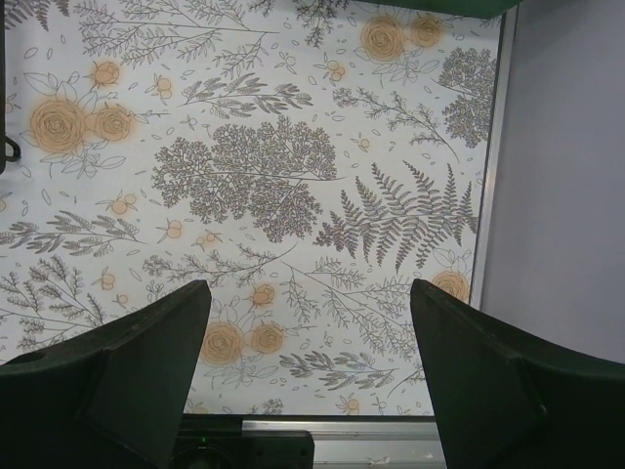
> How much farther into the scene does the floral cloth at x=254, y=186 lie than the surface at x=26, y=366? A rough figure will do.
It's 10 inches deeper.
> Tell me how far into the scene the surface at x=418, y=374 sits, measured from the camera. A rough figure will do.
14 inches.
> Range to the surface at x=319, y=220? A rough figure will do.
Its depth is about 13 inches.
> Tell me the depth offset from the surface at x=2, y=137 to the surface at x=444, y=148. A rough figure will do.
3 inches.
